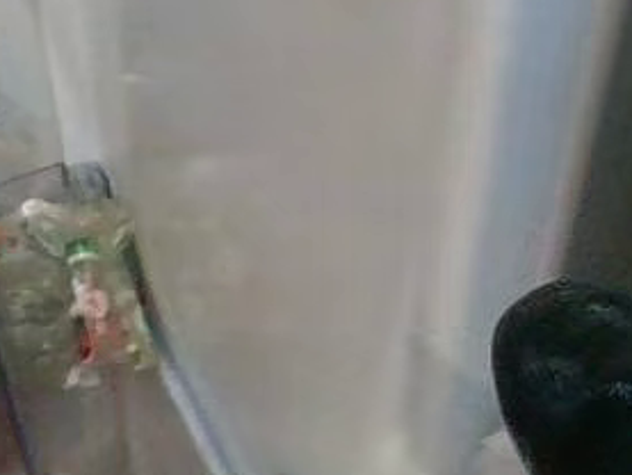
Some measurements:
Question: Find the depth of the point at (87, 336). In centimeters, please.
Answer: Somewhere near 62.1 cm.

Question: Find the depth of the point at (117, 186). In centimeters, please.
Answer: It's 66.7 cm away.

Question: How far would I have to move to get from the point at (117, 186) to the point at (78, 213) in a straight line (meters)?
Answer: About 0.043 m.

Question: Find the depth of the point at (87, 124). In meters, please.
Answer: Looks like 0.668 m.

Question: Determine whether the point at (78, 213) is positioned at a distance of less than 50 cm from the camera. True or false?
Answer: False.

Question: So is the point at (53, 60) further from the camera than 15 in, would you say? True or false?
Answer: True.

